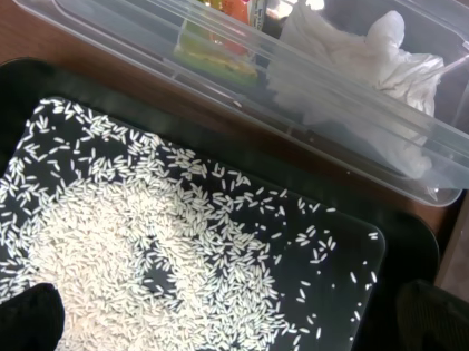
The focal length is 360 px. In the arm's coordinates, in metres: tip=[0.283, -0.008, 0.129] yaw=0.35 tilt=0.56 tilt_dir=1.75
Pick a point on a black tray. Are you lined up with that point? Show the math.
Black tray: at (22, 81)
Spot straight below the gripper: (202, 247)
Offset right in the picture ≈ -0.106 m
Offset up in the picture ≈ 0.096 m
Picture right, in the arm's axes = (cos(yaw), sin(yaw)) = (cos(0.35), sin(0.35)) = (0.939, 0.343)
Picture up, in the arm's axes = (-sin(yaw), cos(yaw)) = (-0.343, 0.939)
Move = offset right × picture right + offset up × picture up = -0.106 × (0.939, 0.343) + 0.096 × (-0.343, 0.939) = (-0.132, 0.054) m
Target = tip + move = (0.283, -0.008) + (-0.132, 0.054) = (0.151, 0.046) m
Distance to move = √((-0.132)² + 0.054²) = 0.143 m
Lined up (within 0.02 m)? 0.143 ≥ 0.02, so no
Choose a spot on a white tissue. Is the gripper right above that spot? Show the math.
White tissue: at (367, 56)
Spot straight below the gripper: (202, 247)
Offset right in the picture ≈ 0.094 m
Offset up in the picture ≈ 0.114 m
Picture right, in the arm's axes = (cos(yaw), sin(yaw)) = (cos(0.35), sin(0.35)) = (0.939, 0.343)
Picture up, in the arm's axes = (-sin(yaw), cos(yaw)) = (-0.343, 0.939)
Move = offset right × picture right + offset up × picture up = 0.094 × (0.939, 0.343) + 0.114 × (-0.343, 0.939) = (0.049, 0.139) m
Target = tip + move = (0.283, -0.008) + (0.049, 0.139) = (0.332, 0.131) m
Distance to move = √(0.049² + 0.139²) = 0.147 m
Lined up (within 0.02 m)? 0.147 ≥ 0.02, so no
